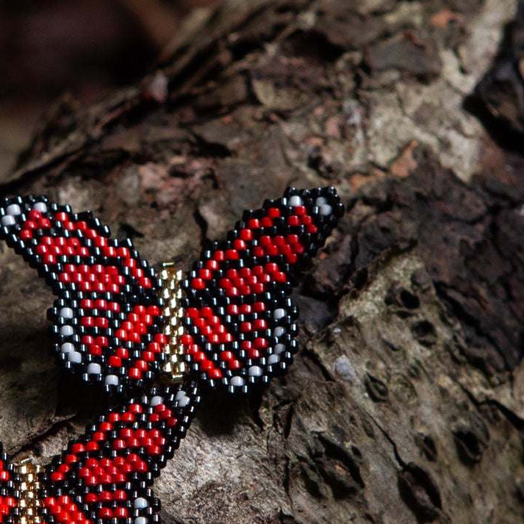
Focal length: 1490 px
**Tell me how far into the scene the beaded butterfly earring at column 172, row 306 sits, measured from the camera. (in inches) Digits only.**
7.6

